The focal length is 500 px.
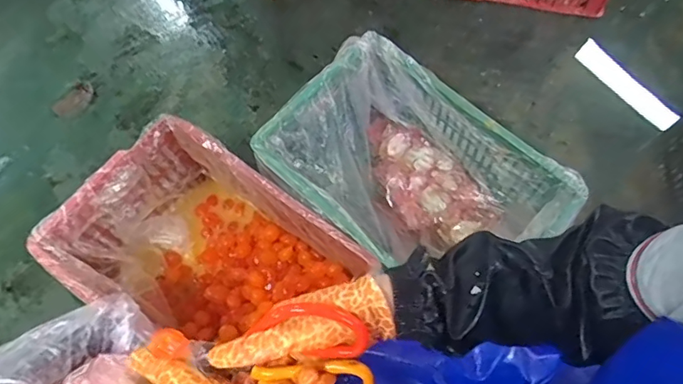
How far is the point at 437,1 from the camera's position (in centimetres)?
115.3

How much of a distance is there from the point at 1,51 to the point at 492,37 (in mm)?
1151

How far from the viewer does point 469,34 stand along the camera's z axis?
45.99 inches

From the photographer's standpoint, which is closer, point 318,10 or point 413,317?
point 413,317

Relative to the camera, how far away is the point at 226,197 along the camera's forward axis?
39.91 inches

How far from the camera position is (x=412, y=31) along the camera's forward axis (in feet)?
3.923

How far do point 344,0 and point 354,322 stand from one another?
99.5 centimetres

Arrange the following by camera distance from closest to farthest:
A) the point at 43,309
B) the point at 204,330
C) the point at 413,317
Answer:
1. the point at 413,317
2. the point at 204,330
3. the point at 43,309

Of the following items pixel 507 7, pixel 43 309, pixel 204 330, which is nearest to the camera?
pixel 204 330

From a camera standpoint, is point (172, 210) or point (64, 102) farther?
point (64, 102)

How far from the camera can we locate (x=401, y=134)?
3.255ft

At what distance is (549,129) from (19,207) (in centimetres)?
109.3

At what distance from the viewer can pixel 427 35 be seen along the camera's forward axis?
1.191 meters

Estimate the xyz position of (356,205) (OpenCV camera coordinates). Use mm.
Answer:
(25, 23, 827)

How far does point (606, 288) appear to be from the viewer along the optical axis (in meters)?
0.359

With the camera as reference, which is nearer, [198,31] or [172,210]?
[172,210]

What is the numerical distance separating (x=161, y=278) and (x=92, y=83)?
1.655 feet

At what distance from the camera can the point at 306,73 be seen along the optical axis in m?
1.131

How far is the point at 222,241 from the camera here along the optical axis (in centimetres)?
96.9

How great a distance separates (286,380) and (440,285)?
0.507 ft

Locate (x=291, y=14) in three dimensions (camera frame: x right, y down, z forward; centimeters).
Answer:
(-11.4, -41.4, 118.5)

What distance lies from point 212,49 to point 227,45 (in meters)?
0.035

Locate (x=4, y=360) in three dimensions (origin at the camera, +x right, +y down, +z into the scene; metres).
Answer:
(-0.380, 0.191, 0.591)
